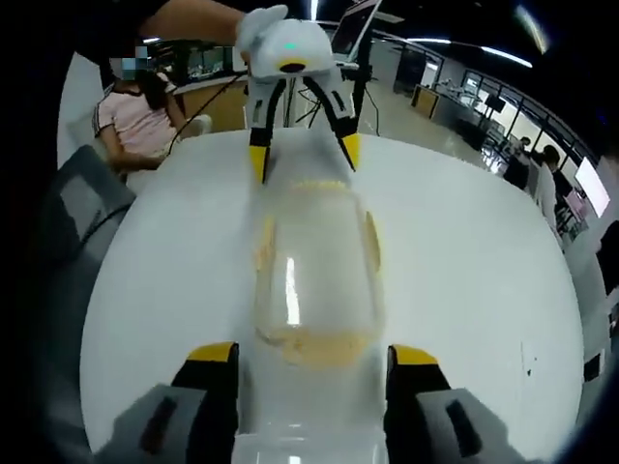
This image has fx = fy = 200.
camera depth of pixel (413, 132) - 233.2 centimetres
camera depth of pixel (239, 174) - 26.3 centimetres
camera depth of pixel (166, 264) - 17.4 centimetres
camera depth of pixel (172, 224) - 20.4 centimetres
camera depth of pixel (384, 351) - 14.7 centimetres
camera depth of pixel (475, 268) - 20.2 centimetres
